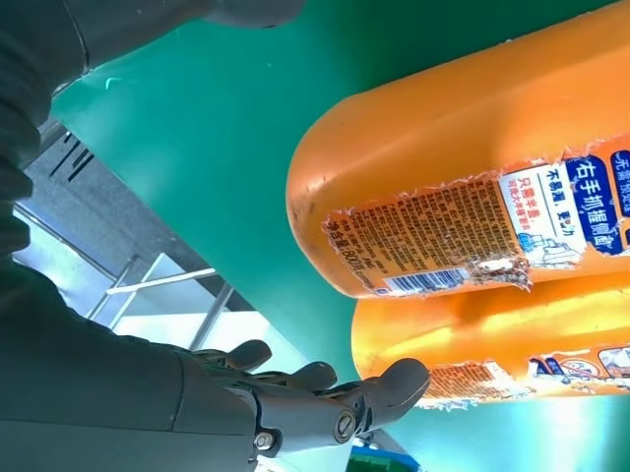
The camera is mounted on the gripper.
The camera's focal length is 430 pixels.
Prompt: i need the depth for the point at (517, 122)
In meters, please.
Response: Close to 0.114m.

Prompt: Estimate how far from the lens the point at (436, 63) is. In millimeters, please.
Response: Depth: 163mm.

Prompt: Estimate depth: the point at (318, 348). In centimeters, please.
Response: About 38.8cm.

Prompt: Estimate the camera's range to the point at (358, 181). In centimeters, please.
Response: 14.1cm.

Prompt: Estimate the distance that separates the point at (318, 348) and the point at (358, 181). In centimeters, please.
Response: It comes to 27.5cm.

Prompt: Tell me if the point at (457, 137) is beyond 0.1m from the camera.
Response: Yes

